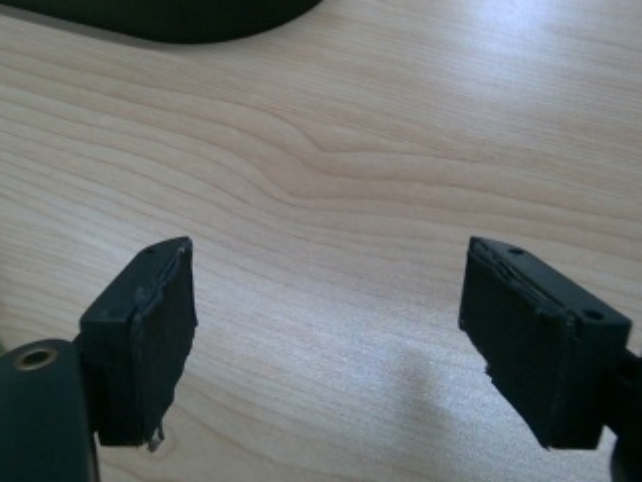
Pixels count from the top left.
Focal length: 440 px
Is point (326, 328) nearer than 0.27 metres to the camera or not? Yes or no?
Yes.
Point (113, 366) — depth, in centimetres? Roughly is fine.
About 6 centimetres from the camera.
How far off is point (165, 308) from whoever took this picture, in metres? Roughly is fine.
About 0.08 metres from the camera.
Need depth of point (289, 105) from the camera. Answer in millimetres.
The camera is 191 millimetres from point (289, 105).
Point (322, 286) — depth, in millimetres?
Estimated at 149 millimetres.
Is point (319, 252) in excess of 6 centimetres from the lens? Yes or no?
Yes.
